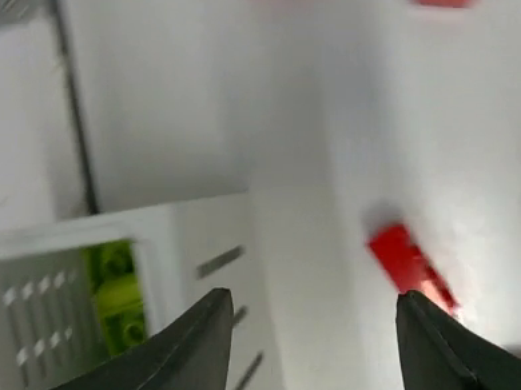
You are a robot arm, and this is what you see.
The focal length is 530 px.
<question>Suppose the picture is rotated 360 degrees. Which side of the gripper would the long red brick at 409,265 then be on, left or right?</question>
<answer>right</answer>
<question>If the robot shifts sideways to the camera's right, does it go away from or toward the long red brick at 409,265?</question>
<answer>toward</answer>
